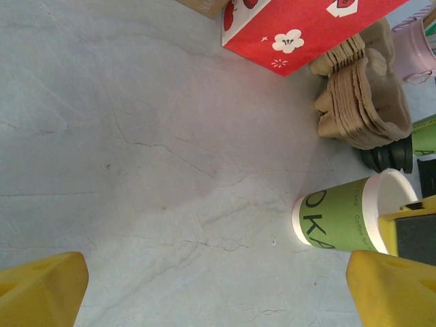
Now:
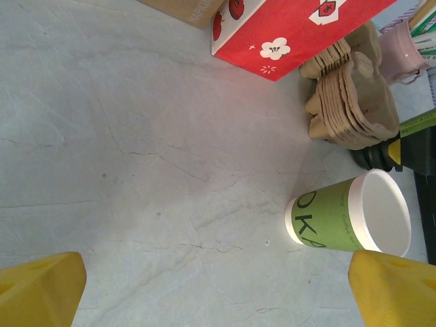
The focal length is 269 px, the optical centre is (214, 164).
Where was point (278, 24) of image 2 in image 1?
[293, 15]
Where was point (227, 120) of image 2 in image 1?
[236, 114]
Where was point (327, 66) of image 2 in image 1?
[339, 62]
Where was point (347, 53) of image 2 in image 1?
[362, 49]
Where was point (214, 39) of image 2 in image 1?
[225, 29]
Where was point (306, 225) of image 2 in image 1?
[315, 225]
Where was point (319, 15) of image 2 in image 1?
[338, 6]
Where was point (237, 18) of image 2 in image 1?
[251, 7]
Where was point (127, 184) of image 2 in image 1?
[131, 176]
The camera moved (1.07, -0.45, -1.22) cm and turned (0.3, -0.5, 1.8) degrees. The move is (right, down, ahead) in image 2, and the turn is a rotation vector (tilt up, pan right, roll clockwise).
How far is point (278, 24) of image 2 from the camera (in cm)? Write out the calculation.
Match in image 1: (293, 15)
Lens distortion: small
With the camera's turn undone = (293, 15) rotated by (-0.3, 0.5, -1.8) degrees = (291, 14)
Disparity in x = 291 - 278 = 13 px
Pixels from centre = 291 - 214 = 77 px
Depth = (focal length × move right - pixels from centre × move ahead) / disparity = (269 × 1.07 - 77 × (-1.22)) / 13 = (287.83 - (-93.94)) / 13 = 381.77 / 13 = 29.4 cm
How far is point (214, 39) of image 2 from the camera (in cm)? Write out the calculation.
Match in image 1: (225, 29)
Lens distortion: small
With the camera's turn undone = (225, 29) rotated by (-0.3, 0.5, -1.8) degrees = (223, 30)
Disparity in x = 223 - 214 = 9 px, too small to triangulate
Depth ≈ 33.6 cm
